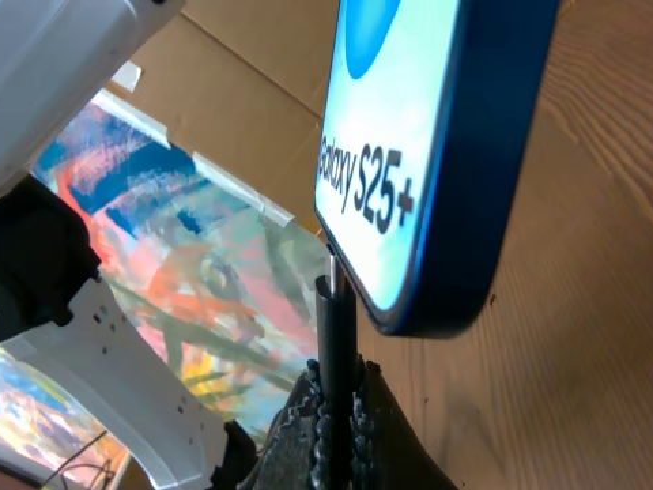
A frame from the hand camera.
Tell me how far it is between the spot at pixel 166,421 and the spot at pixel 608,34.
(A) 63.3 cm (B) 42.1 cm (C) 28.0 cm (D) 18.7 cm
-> (A)
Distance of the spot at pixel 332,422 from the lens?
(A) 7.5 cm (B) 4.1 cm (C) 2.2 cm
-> (A)
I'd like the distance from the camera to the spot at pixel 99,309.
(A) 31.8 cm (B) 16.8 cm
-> (A)
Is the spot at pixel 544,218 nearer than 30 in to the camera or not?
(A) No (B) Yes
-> (B)
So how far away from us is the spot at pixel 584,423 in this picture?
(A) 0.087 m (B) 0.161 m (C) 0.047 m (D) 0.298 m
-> (D)
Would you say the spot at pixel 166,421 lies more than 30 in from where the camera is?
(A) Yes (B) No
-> (B)
